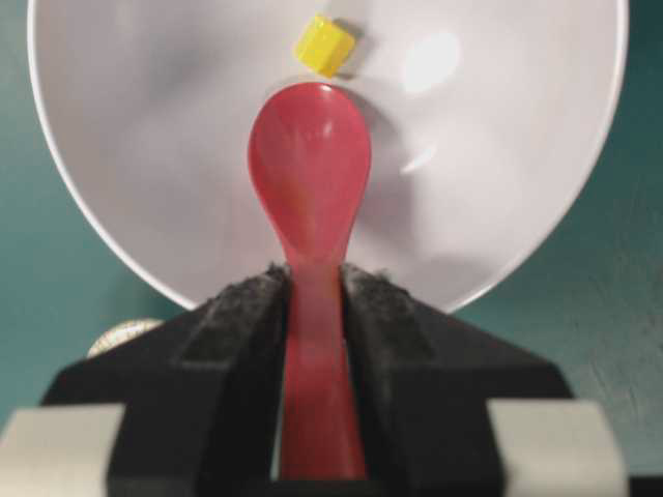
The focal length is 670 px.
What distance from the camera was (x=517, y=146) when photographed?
0.189 metres

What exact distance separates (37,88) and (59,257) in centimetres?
10.4

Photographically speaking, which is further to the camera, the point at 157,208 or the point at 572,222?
the point at 572,222

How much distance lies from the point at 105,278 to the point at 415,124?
0.138 m

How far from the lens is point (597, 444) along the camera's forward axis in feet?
0.241

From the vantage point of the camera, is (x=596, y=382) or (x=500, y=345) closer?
(x=500, y=345)

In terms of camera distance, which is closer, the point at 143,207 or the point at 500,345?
the point at 500,345

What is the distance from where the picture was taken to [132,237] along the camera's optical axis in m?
0.194

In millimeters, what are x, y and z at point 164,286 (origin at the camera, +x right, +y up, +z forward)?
(-46, -8, 190)

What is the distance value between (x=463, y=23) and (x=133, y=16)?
101 millimetres

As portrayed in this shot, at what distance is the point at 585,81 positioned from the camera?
167mm

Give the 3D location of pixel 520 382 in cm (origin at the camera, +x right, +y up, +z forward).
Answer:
(2.4, -1.5, 8.4)

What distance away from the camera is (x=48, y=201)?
266mm

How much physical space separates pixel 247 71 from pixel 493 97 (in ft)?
0.268

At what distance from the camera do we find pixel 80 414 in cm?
7.7

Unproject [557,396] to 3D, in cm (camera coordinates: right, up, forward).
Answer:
(2.8, -1.7, 8.1)

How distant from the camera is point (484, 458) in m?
0.073

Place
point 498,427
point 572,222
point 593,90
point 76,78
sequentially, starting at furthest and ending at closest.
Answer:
1. point 572,222
2. point 76,78
3. point 593,90
4. point 498,427

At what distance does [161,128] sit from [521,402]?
16.4cm

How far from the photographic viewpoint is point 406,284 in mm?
190

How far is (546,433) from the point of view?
7.5 cm

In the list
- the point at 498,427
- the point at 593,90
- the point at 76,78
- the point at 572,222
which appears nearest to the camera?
the point at 498,427
